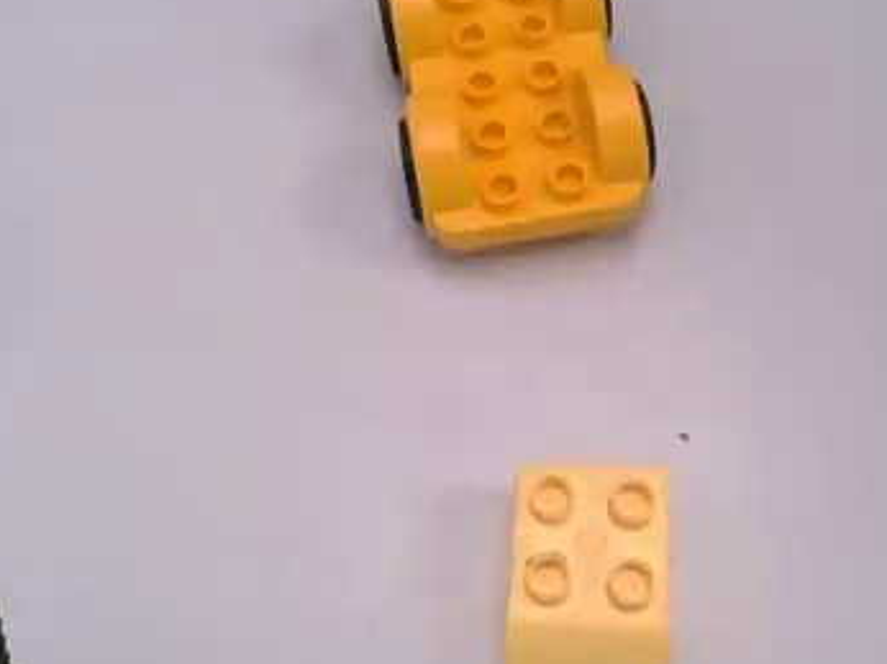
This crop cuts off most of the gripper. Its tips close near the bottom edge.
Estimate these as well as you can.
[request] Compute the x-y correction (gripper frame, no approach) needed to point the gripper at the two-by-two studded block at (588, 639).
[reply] right: 19 mm / down: 75 mm
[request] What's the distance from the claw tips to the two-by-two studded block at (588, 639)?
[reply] 107 mm
